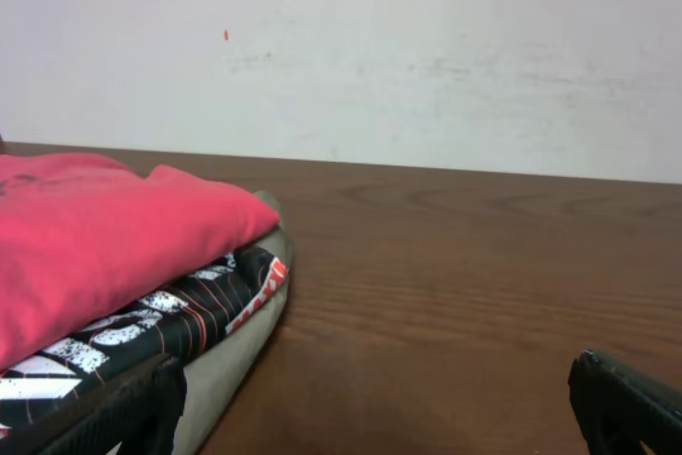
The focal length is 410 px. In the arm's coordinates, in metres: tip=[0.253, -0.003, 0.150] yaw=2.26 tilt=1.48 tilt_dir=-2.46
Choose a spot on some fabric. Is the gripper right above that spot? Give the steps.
Fabric: pixel (89, 231)
Where the gripper would land: below the image
Error right in the image ≈ -0.169 m
Error up in the image ≈ 0.141 m
Image right, in the arm's axes = (cos(yaw), sin(yaw)) = (cos(2.26), sin(2.26)) = (-0.636, 0.772)
Image up, in the arm's axes = (-sin(yaw), cos(yaw)) = (-0.772, -0.636)
Move = error right * image right + error up * image up = -0.169 * (-0.636, 0.772) + 0.141 * (-0.772, -0.636) = (-0.001, -0.220) m
Goal = tip + move = (0.253, -0.003) + (-0.001, -0.220) = (0.252, -0.223) m
Length of the move = sqrt((-0.001)^2 + (-0.220)^2) = 0.220 m
Lined up (within 0.02 m)? 0.220 >= 0.02, so no
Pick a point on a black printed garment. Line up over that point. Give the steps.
Black printed garment: pixel (181, 320)
Where the gripper would land: below the image
Error right in the image ≈ -0.111 m
Error up in the image ≈ 0.117 m
Image right, in the arm's axes = (cos(yaw), sin(yaw)) = (cos(2.26), sin(2.26)) = (-0.636, 0.772)
Image up, in the arm's axes = (-sin(yaw), cos(yaw)) = (-0.772, -0.636)
Move = error right * image right + error up * image up = -0.111 * (-0.636, 0.772) + 0.117 * (-0.772, -0.636) = (-0.020, -0.160) m
Goal = tip + move = (0.253, -0.003) + (-0.020, -0.160) = (0.233, -0.163) m
Length of the move = sqrt((-0.020)^2 + (-0.160)^2) = 0.161 m
Lined up already (within 0.02 m)? 0.161 >= 0.02, so no
